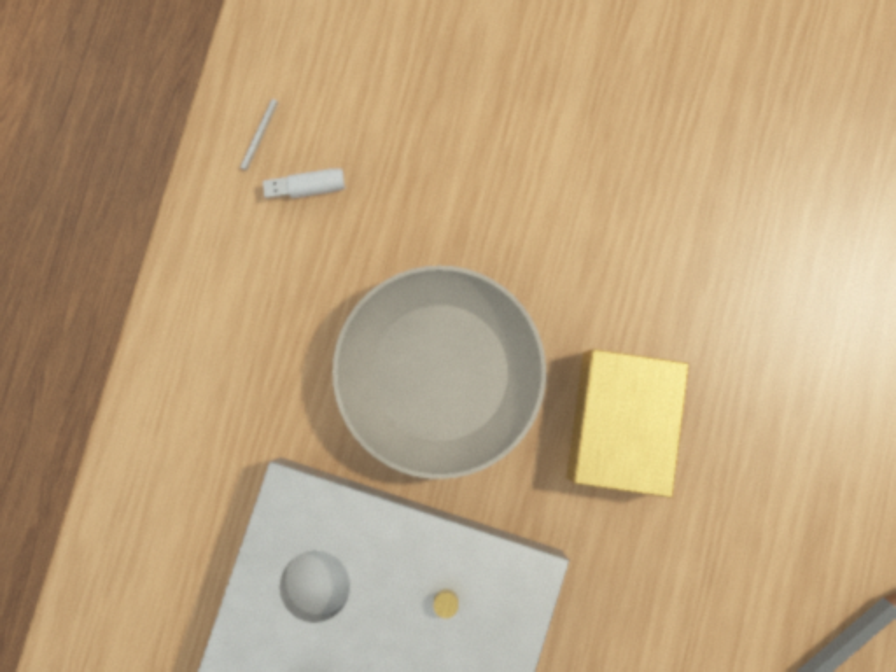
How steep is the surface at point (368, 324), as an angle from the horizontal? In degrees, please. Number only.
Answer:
52
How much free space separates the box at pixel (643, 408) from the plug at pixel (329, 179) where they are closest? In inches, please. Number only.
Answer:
6
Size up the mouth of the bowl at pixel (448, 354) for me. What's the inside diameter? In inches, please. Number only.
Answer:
4
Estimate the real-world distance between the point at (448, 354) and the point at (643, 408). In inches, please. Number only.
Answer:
4
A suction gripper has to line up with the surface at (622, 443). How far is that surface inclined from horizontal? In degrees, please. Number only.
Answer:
0
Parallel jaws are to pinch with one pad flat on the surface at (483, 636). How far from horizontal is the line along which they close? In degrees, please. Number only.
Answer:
90
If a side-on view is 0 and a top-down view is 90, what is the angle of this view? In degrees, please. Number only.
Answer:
85
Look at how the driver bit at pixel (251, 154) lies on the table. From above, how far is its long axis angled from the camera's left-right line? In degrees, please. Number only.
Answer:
67
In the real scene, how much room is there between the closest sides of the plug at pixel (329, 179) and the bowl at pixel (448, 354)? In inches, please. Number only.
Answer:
2
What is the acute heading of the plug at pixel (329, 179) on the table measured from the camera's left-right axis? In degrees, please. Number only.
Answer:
9
